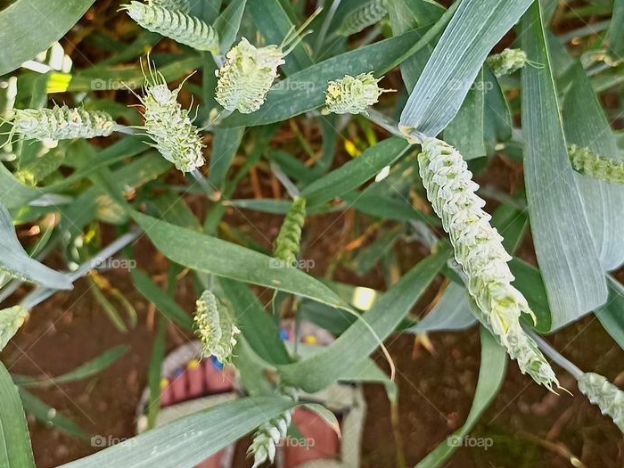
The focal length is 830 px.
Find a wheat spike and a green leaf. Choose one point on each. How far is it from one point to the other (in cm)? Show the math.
Wheat spike: pixel (480, 255), depth ~ 27.4 cm
Green leaf: pixel (554, 187), depth ~ 36.9 cm
Difference in the image plane ~ 7.0 cm
Depth difference = 36.9 - 27.4 = 9.5 cm
Straight-line distance = sqrt(difference in the image plane**2 + depth difference**2) = sqrt(7.0**2 + 9.5**2) = 11.8 cm
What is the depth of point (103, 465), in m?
0.355
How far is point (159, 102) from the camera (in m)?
0.313
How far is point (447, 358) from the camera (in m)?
0.676
